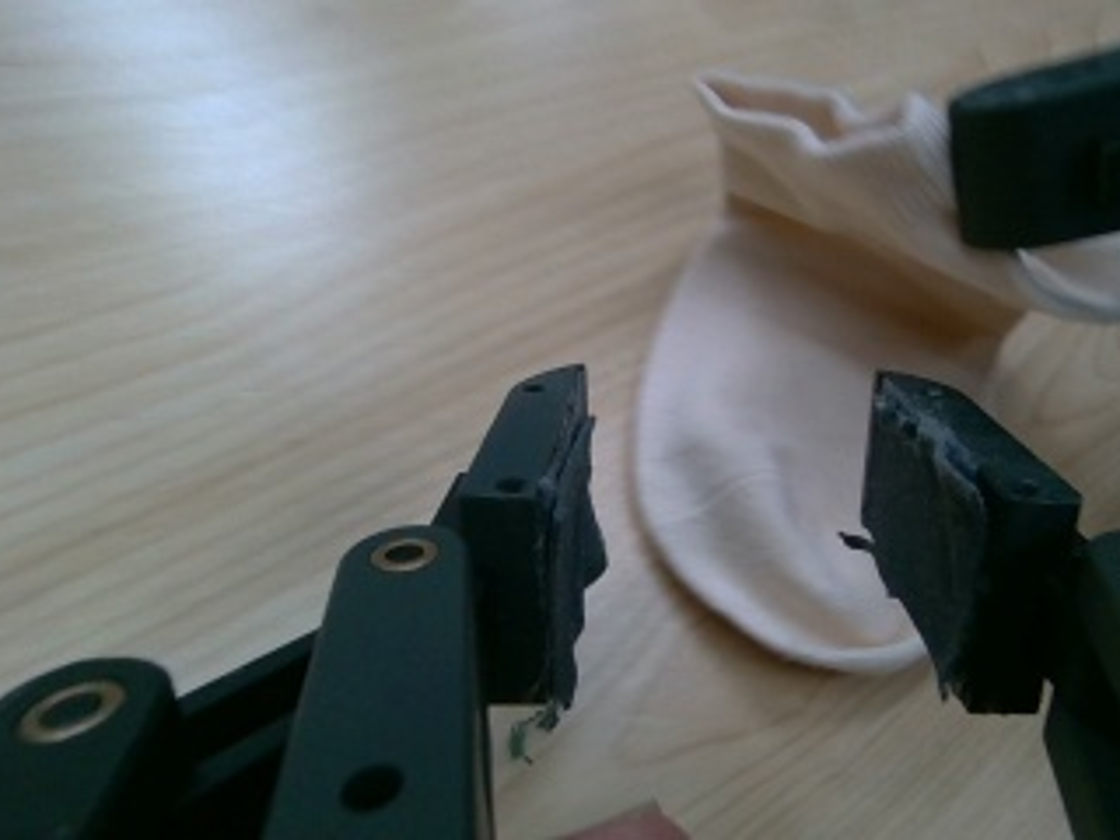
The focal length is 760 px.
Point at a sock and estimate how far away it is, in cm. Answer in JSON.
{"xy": [831, 288], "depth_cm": 18.9}
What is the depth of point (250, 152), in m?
0.185
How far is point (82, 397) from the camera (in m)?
0.135
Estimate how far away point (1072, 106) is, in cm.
10.2
